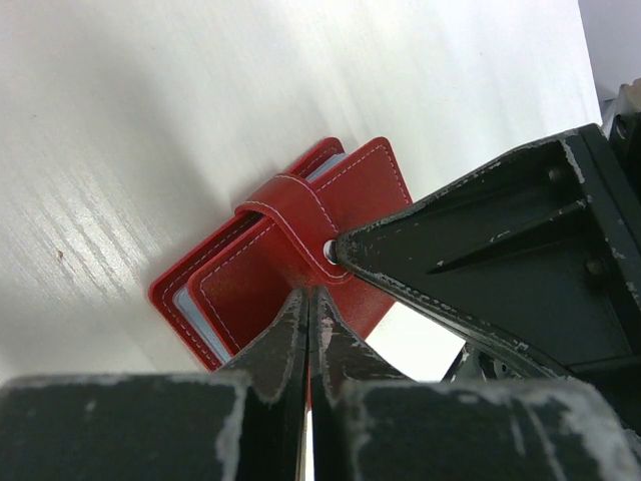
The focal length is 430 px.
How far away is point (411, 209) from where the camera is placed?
144 mm

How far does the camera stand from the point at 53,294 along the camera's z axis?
122 millimetres

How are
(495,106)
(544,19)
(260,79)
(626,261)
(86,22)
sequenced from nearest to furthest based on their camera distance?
(626,261) → (86,22) → (260,79) → (495,106) → (544,19)

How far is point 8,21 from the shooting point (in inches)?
4.54

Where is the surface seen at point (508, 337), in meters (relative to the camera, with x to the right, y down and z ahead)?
(0.048, 0.025, 0.112)

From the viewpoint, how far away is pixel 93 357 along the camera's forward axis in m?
0.129

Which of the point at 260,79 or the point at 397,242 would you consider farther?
the point at 260,79

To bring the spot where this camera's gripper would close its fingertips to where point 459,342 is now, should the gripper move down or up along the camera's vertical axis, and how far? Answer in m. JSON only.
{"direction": "down", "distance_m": 0.042}

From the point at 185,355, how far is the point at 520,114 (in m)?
0.289

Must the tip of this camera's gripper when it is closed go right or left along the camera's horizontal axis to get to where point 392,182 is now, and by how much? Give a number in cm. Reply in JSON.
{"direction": "right", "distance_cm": 3.4}

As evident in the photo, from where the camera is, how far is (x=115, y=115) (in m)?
0.133

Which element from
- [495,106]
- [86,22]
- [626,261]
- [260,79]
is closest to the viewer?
[626,261]

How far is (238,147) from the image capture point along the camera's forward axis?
0.532 feet

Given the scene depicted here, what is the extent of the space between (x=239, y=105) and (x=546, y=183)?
109 millimetres

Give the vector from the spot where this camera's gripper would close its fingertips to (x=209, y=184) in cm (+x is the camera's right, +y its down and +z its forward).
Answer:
(-3.6, -3.9, 0.5)

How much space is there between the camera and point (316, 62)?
18.8 centimetres

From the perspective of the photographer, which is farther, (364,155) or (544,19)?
(544,19)

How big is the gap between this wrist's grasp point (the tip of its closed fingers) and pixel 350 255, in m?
0.020

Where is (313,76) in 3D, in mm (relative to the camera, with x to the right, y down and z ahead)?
(-3, -71, 187)

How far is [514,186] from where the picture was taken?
132mm

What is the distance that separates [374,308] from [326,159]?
6.6cm

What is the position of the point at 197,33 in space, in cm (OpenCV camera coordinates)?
(-4.3, -7.3, 15.1)

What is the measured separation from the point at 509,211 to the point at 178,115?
0.112 metres

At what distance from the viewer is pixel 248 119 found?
165 mm

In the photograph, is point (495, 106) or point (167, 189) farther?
point (495, 106)

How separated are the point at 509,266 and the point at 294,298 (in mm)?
63
